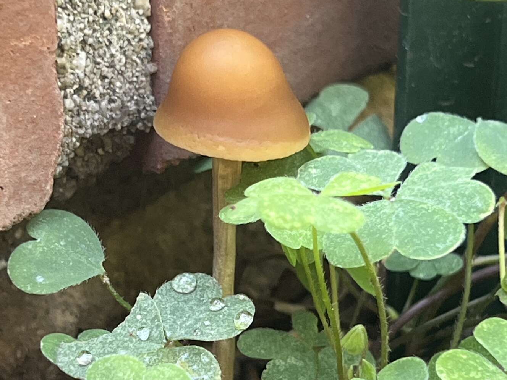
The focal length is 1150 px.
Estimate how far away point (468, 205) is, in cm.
11.6
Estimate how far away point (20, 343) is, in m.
0.141
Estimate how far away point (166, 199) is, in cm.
15.9
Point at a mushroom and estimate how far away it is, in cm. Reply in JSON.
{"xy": [229, 132], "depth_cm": 12.0}
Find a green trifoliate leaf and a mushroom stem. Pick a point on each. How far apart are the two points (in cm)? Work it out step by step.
Green trifoliate leaf: pixel (298, 209), depth ~ 10.1 cm
Mushroom stem: pixel (226, 281), depth ~ 13.4 cm
Offset in the image plane ~ 1.1 cm
Depth offset = 13.4 - 10.1 = 3.3 cm
Straight-line distance = sqrt(offset in the image plane**2 + depth offset**2) = sqrt(1.1**2 + 3.3**2) = 3.5 cm
